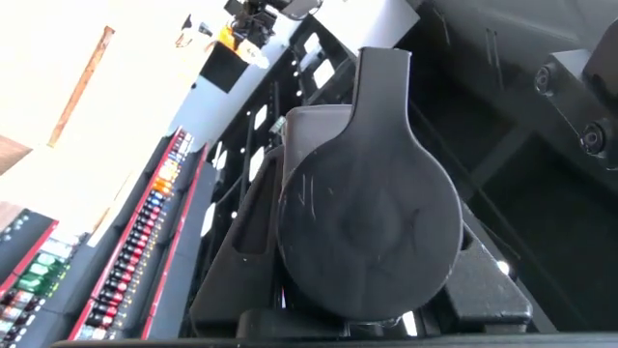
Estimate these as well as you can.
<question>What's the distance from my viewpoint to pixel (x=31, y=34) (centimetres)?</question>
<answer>55.9 cm</answer>
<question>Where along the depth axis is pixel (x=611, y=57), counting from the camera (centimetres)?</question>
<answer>18.0 cm</answer>
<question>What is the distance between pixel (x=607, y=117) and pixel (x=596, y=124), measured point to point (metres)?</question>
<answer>0.006 m</answer>
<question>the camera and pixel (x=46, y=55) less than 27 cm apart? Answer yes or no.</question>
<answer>no</answer>
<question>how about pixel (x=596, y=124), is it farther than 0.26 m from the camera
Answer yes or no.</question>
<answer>no</answer>
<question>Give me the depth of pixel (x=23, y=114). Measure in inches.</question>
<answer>24.6 in</answer>
